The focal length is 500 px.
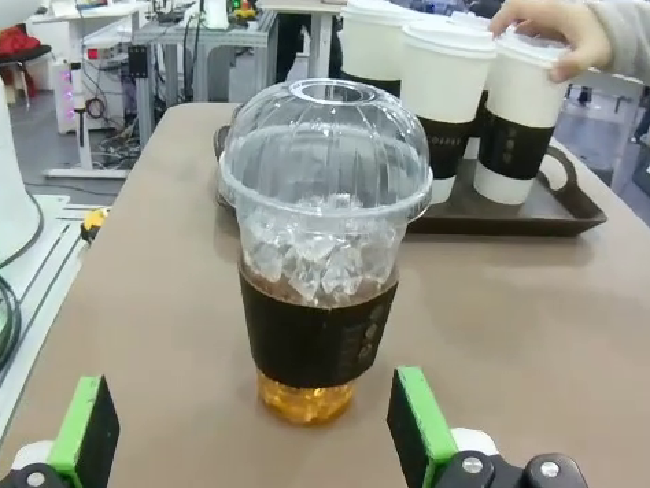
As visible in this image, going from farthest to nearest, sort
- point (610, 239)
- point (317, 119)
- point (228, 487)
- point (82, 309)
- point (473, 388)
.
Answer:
point (610, 239), point (82, 309), point (473, 388), point (228, 487), point (317, 119)

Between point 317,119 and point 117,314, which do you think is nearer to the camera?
point 317,119

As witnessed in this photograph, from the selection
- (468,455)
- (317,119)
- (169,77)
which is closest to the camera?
(468,455)

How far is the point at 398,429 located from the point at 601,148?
4086mm

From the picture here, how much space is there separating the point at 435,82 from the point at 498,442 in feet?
0.95

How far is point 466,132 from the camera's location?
1.445 feet

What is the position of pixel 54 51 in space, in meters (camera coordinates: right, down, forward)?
(-2.105, -1.498, 3.263)

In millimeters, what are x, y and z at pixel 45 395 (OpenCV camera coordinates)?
(-167, 93, 256)

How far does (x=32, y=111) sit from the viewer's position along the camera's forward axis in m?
3.07

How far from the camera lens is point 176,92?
7.460 ft

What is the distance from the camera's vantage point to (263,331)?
0.23 meters

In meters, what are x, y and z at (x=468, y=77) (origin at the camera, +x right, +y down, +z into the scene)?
(0.124, -0.142, 0.399)

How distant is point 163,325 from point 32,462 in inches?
9.21

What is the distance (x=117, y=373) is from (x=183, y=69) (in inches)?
80.54

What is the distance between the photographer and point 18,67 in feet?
10.20

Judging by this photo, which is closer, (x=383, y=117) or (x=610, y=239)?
(x=383, y=117)

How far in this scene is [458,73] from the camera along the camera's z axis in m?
0.40

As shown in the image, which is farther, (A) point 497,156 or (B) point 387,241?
(A) point 497,156

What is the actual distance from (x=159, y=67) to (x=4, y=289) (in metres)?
1.90

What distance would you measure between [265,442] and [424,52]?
1.069 feet

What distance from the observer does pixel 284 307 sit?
21.0 centimetres

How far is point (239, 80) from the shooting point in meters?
2.61

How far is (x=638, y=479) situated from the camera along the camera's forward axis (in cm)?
23.6
